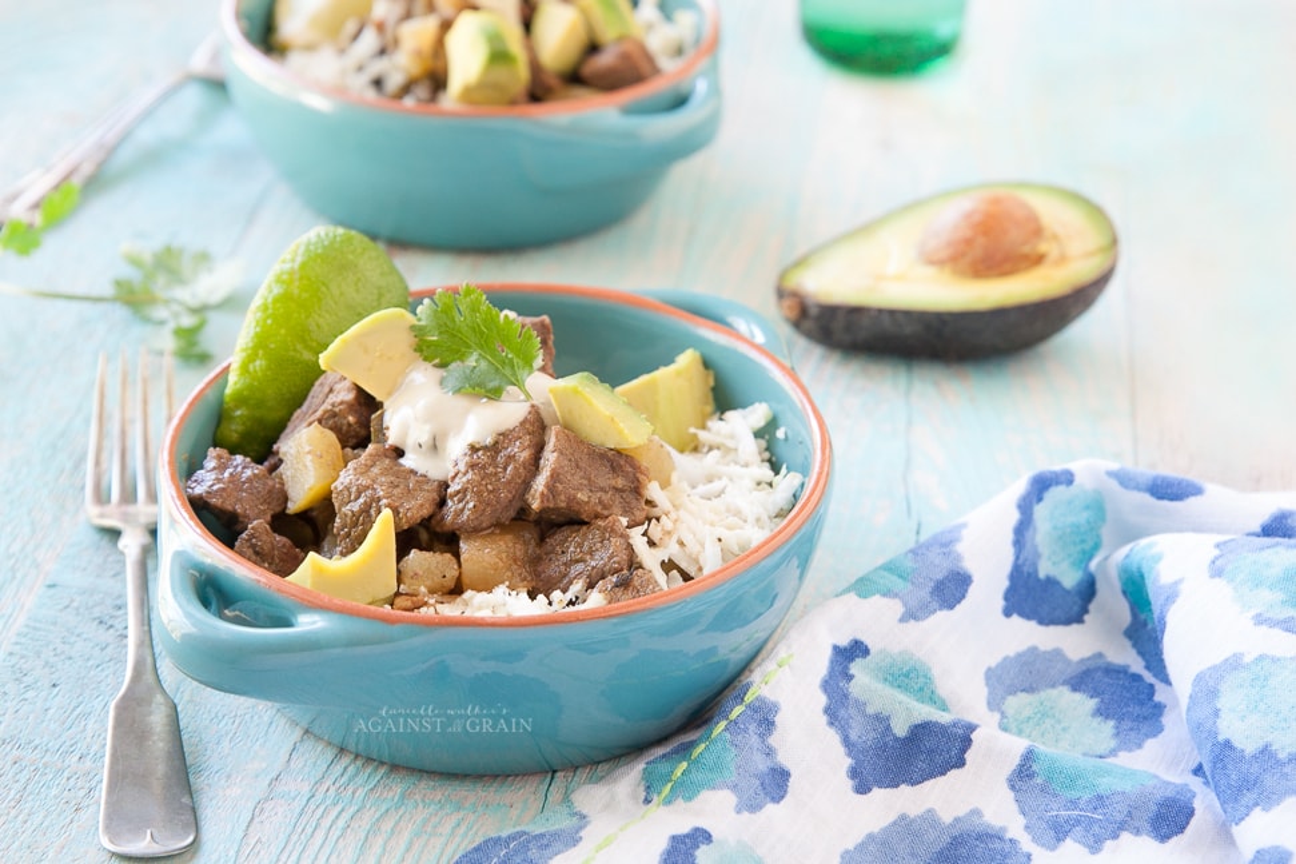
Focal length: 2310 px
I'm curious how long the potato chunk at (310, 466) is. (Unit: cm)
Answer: It's about 2.0 centimetres long.
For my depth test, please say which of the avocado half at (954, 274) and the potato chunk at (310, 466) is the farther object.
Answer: I think the avocado half.
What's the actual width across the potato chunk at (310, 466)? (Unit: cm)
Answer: About 1.4 centimetres across.
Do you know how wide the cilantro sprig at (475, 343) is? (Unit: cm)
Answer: Around 2.9 centimetres across.
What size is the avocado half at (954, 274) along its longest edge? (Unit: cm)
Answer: I'd say 9.9 centimetres.
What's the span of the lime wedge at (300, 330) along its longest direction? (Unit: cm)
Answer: About 6.1 centimetres.
